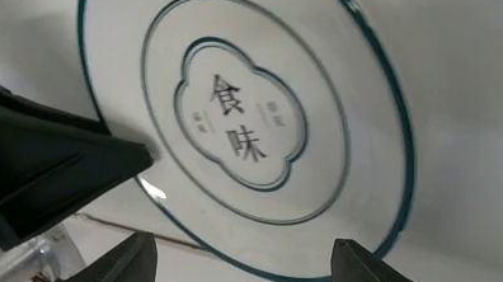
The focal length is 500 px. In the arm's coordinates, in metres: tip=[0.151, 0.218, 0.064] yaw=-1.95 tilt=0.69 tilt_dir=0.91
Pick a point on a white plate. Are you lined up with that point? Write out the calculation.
White plate: at (233, 53)
Going straight down, the gripper lands at: (362, 132)
Gap right in the image ~ -0.062 m
Gap up in the image ~ 0.016 m
Image right, in the arm's axes = (cos(yaw), sin(yaw)) = (cos(-1.95), sin(-1.95)) = (-0.370, -0.929)
Image up, in the arm's axes = (-sin(yaw), cos(yaw)) = (0.929, -0.370)
Move = gap right * image right + gap up * image up = -0.062 * (-0.370, -0.929) + 0.016 * (0.929, -0.370) = (0.038, 0.052) m
Target = tip + move = (0.151, 0.218) + (0.038, 0.052) = (0.189, 0.270) m
Length of the move = sqrt(0.038**2 + 0.052**2) = 0.064 m
Lined up (within 0.02 m)? 0.064 >= 0.02, so no
